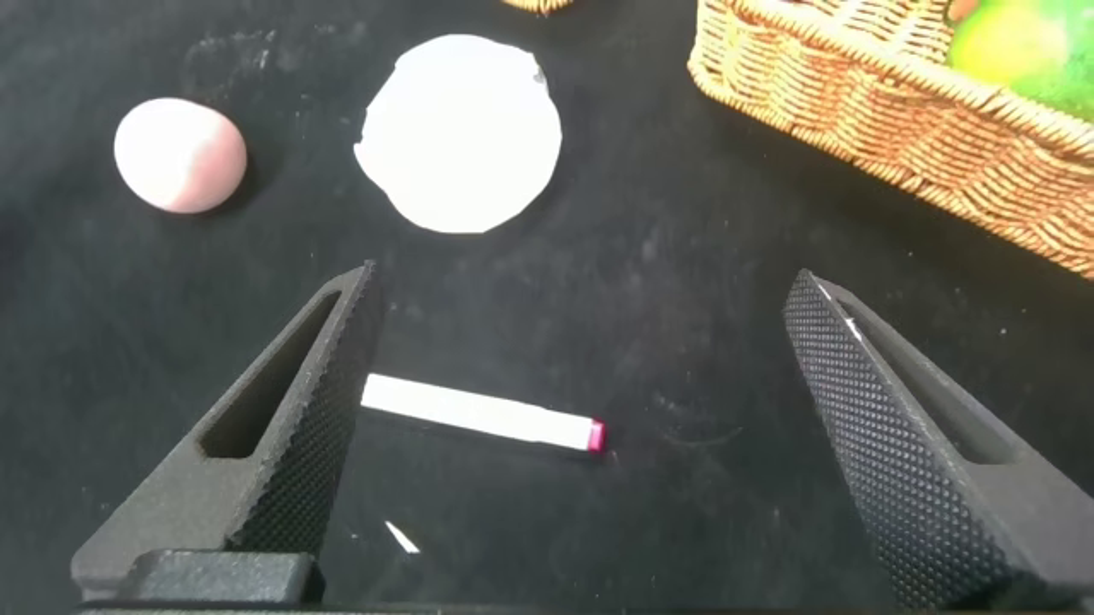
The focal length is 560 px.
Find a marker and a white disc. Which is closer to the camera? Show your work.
Marker: pixel (481, 412), depth ≈ 25.8 cm
White disc: pixel (457, 147), depth ≈ 28.8 cm
Compare the depths: 25.8 < 28.8
Answer: marker
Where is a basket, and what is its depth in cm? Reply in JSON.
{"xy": [826, 67], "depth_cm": 22.4}
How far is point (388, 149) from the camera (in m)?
0.299
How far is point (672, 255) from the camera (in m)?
0.268
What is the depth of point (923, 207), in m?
0.247
